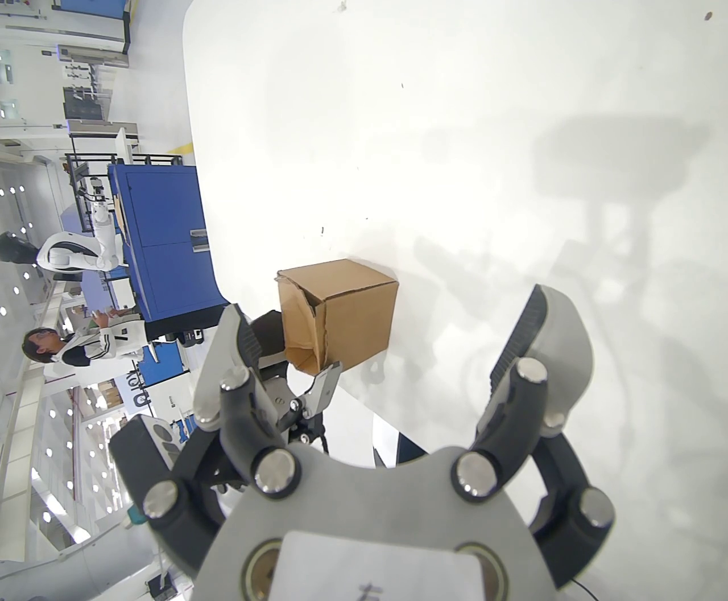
How far off is the surface at <207, 443> from the surface at <380, 206>? Roughly is fine. Write numbers in words. Twenty-two centimetres.
closer one? the surface at <288, 232> / the surface at <121, 212> The surface at <288, 232>.
Compare the depth of the surface at <205, 390> and the surface at <546, 109>; which is closer to the camera? The surface at <205, 390>.
So how much further back is the surface at <380, 206> than the surface at <520, 443>, then? Roughly is fine. Write numbers in words. Nineteen centimetres.
